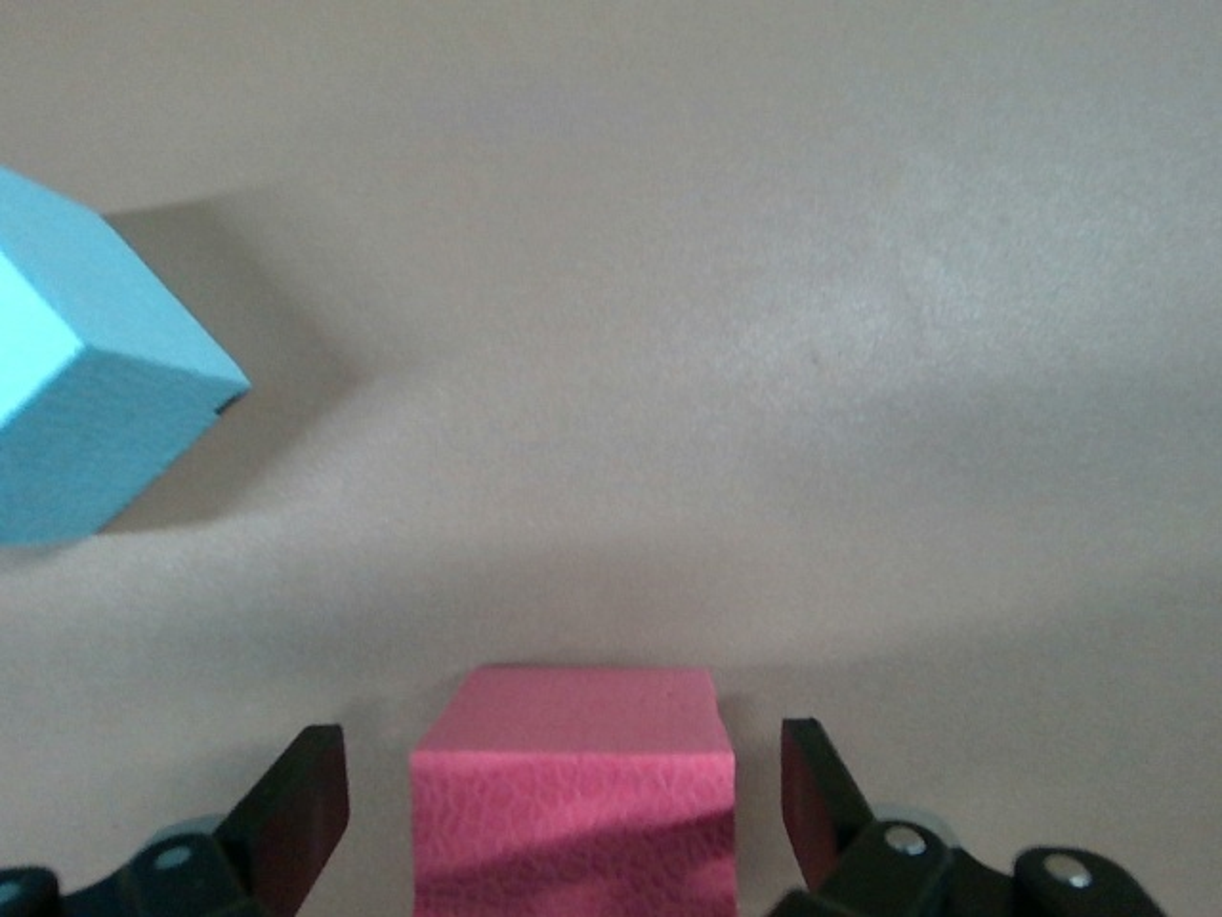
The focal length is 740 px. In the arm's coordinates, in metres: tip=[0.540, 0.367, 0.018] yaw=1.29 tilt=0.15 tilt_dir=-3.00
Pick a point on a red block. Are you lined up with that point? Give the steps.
Red block: at (573, 793)
Going straight down, the gripper lands at: (566, 730)
Offset right in the image ≈ 0.005 m
Offset up in the image ≈ 0.003 m
Image right, in the arm's axes = (cos(yaw), sin(yaw)) = (cos(1.29), sin(1.29)) = (0.277, 0.961)
Image up, in the arm's axes = (-sin(yaw), cos(yaw)) = (-0.961, 0.277)
Move = offset right × image right + offset up × image up = 0.005 × (0.277, 0.961) + 0.003 × (-0.961, 0.277) = (-0.001, 0.006) m
Goal = tip + move = (0.540, 0.367) + (-0.001, 0.006) = (0.539, 0.373) m
Distance to move = √((-0.001)² + 0.006²) = 0.006 m
Lined up (within 0.02 m)? 0.006 < 0.02, so yes
